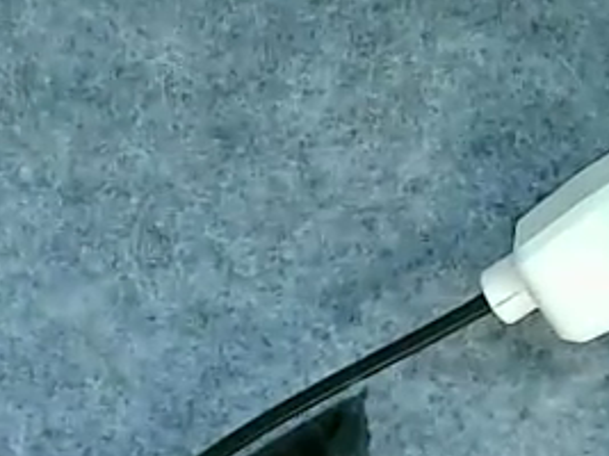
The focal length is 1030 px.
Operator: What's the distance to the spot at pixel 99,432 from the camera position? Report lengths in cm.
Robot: 21.0
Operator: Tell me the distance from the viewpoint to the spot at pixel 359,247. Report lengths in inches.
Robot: 7.7
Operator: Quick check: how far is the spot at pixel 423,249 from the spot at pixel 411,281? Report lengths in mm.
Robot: 6
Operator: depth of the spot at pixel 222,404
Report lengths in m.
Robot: 0.204
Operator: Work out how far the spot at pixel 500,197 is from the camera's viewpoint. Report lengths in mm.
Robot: 189
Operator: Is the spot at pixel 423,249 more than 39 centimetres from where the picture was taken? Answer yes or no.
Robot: no
